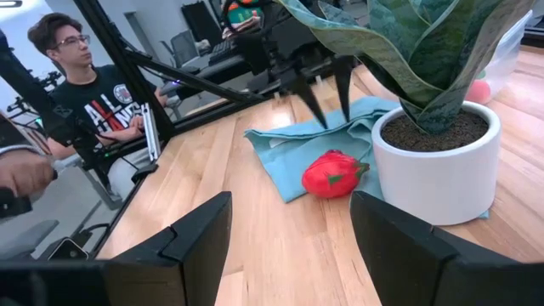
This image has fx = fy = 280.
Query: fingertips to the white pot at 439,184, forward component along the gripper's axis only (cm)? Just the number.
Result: 9.5
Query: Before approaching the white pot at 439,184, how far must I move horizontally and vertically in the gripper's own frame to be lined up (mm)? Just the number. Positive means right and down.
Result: (122, 41)
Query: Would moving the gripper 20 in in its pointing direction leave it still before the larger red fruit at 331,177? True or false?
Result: false
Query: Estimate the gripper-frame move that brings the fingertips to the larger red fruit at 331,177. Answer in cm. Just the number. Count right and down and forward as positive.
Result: (5.7, 7.1, 17.1)
